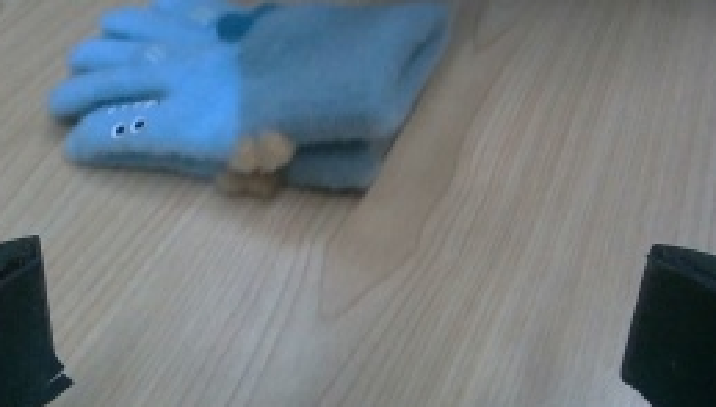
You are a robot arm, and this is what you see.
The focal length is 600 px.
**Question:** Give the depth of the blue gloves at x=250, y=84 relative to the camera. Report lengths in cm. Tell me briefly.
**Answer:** That's 19.1 cm.

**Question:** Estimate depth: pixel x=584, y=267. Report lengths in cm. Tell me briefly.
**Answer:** Roughly 16.0 cm from the viewpoint.

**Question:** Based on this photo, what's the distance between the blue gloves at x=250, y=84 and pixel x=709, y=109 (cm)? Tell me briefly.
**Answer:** About 14.3 cm apart.

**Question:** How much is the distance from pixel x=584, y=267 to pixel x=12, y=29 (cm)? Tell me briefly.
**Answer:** Looks like 25.2 cm.

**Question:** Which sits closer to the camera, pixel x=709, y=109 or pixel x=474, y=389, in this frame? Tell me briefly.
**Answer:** I'd say pixel x=474, y=389.

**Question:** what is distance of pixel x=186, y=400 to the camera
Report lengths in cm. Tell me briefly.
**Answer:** Somewhere near 13.3 cm.

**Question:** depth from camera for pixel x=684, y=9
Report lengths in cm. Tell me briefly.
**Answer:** Pixel x=684, y=9 sits about 24.4 cm away.

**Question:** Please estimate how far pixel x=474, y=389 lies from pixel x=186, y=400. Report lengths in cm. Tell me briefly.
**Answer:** My estimate is 6.6 cm.

